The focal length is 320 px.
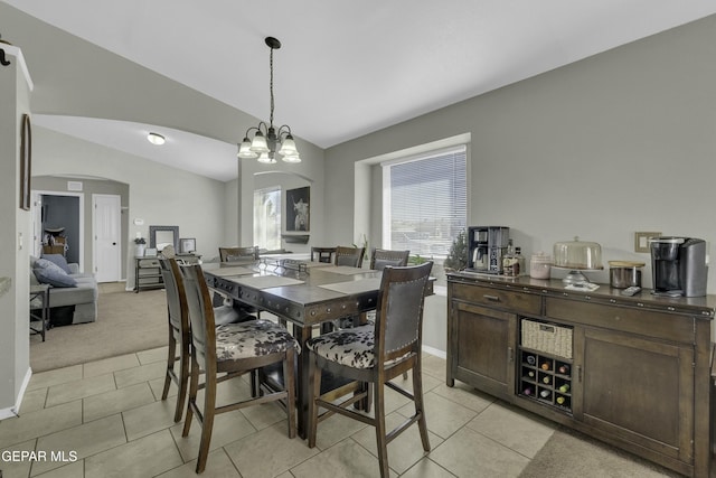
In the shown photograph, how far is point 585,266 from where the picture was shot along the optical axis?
212 cm

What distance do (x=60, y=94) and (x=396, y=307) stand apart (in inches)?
141

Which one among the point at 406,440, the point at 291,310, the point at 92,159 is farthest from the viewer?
the point at 92,159

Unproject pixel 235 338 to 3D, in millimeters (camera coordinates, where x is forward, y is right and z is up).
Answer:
(1805, -683, -556)

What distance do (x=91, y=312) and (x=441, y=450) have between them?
4.72 meters

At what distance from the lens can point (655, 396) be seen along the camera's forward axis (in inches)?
65.8

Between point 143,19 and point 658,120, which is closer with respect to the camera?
point 658,120

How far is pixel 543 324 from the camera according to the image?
2072mm

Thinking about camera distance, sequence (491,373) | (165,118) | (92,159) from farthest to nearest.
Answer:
(92,159), (165,118), (491,373)

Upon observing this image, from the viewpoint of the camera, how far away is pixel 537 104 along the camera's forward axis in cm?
254

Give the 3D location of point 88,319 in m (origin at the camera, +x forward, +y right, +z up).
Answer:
(4.28, -3.56, -1.07)

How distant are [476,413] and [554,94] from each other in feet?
7.85

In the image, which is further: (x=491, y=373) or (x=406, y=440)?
(x=491, y=373)

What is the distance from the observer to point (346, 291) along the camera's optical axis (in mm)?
1787

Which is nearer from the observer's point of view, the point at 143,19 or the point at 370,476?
the point at 370,476

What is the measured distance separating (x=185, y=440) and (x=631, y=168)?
10.6 ft

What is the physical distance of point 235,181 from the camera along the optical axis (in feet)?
25.6

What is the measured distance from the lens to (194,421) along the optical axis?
2.14 metres

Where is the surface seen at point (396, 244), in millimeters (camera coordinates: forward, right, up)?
(4191, 500, -72)

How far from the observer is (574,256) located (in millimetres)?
2188

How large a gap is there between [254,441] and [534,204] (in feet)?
8.43

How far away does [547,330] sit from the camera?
2.05m

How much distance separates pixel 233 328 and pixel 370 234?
2.69 m
